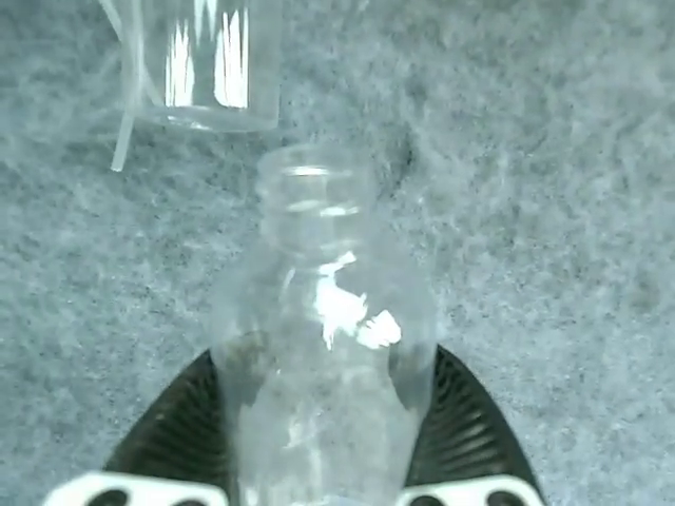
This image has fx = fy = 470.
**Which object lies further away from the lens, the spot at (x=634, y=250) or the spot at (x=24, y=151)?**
spot at (x=634, y=250)

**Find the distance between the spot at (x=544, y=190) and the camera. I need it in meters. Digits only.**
0.167

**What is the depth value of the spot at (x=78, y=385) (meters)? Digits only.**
0.160

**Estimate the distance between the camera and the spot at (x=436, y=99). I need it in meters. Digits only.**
0.160

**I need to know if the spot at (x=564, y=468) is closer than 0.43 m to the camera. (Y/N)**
Y

